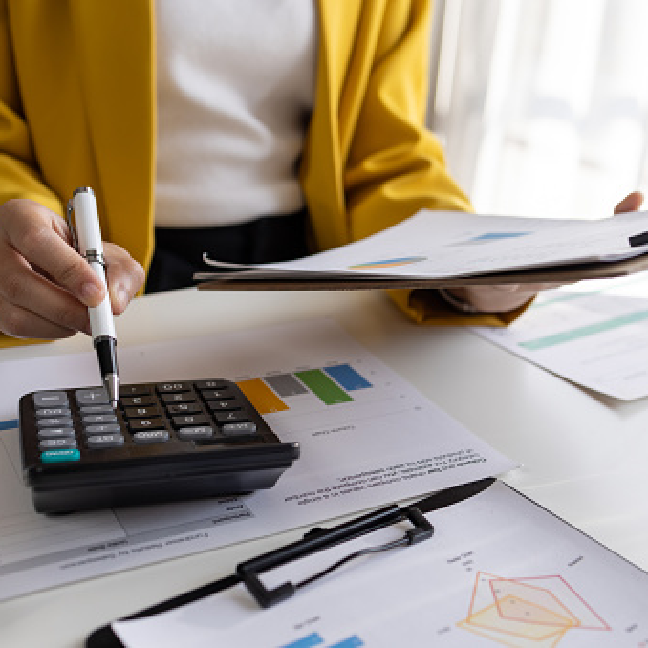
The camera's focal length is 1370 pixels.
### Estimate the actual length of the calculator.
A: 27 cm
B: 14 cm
B: 14 cm

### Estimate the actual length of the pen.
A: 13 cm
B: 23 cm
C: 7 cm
A: 13 cm

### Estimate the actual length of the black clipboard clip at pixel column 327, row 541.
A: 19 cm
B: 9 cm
B: 9 cm

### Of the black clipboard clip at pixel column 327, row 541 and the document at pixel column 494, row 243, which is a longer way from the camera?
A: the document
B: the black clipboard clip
A: the document

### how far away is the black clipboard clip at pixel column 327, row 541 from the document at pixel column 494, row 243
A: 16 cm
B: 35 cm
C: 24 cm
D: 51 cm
C: 24 cm

